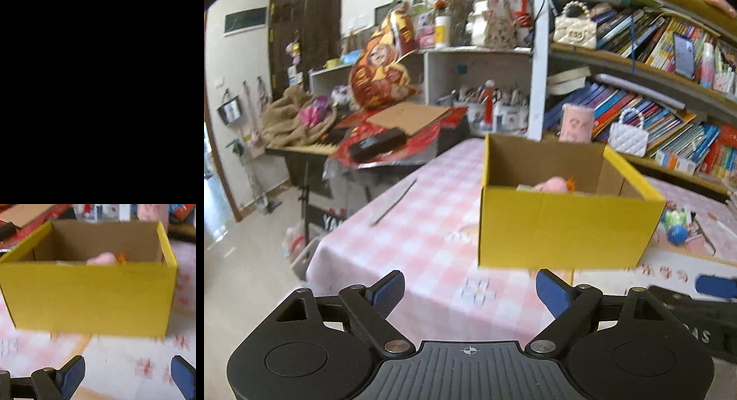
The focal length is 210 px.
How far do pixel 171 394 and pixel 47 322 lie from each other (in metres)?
0.20

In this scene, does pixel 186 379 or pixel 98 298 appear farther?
pixel 98 298

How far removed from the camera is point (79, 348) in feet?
0.98

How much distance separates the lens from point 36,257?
0.39m

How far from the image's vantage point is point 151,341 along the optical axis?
0.30 m

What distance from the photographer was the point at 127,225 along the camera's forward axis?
1.376 feet

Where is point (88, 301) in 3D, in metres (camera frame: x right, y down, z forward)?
(-0.012, -0.001, 0.281)

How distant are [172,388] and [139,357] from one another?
65mm

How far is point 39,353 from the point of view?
29.6 cm

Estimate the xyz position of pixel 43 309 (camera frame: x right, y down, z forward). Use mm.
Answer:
(-80, 10, 303)

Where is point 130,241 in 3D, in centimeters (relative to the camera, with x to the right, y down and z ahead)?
(6.6, -13.0, 43.7)

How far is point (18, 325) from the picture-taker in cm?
33.4

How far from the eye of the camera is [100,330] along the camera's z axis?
0.31m

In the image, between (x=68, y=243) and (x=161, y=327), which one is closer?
(x=161, y=327)

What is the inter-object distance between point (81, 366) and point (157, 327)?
19.2 cm

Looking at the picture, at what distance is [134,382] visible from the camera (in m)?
0.25

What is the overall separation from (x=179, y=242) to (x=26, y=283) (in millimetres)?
533

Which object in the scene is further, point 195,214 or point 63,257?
point 195,214

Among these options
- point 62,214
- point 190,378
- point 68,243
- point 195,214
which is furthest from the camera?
point 62,214

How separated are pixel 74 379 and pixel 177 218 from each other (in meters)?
0.71

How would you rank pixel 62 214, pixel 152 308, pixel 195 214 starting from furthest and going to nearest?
pixel 62 214, pixel 195 214, pixel 152 308

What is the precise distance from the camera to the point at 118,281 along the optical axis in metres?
0.26

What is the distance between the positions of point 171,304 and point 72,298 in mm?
130
